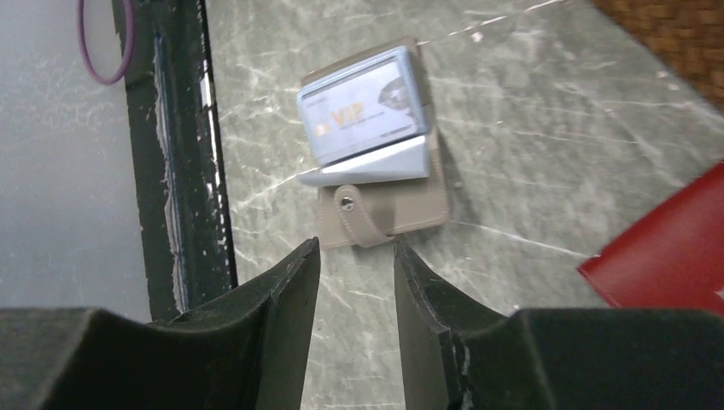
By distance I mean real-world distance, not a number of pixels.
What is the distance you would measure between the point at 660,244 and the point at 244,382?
24.7cm

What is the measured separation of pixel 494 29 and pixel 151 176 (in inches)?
14.51

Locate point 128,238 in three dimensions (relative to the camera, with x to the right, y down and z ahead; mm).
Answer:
(-273, 40, 418)

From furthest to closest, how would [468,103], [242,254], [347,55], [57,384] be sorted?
[242,254]
[347,55]
[468,103]
[57,384]

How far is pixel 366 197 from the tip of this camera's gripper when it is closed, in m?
0.14

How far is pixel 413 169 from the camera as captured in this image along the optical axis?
0.26 metres

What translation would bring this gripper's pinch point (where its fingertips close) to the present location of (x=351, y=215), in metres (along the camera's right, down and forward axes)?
(-0.006, -0.010, 0.102)

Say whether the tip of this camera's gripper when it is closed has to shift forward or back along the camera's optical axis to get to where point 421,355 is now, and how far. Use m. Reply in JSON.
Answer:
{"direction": "back", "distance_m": 0.081}

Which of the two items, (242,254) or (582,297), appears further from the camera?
(242,254)

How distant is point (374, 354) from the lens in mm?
308

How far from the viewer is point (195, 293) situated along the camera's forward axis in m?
0.38

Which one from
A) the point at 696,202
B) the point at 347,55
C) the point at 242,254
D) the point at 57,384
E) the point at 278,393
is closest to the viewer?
the point at 57,384

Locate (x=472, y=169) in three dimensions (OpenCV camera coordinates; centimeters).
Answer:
(7.8, -2.5, 27.8)

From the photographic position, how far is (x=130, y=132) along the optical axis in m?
0.42

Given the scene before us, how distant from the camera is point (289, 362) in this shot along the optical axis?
0.10m

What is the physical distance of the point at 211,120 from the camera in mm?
376

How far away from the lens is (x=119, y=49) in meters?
0.42

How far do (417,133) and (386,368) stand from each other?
191 mm

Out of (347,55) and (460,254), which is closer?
(460,254)

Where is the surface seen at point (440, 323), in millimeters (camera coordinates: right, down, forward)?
(13, 23, 70)

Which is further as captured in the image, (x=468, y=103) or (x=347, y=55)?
(x=347, y=55)

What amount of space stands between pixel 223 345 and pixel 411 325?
1.70 inches

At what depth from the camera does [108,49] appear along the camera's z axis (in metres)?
0.43

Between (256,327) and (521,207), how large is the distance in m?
0.24

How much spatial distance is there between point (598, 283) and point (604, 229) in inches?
1.57

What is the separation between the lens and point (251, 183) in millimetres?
357

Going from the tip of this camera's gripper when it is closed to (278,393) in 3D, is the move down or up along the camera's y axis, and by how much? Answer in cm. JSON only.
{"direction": "down", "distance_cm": 2.4}
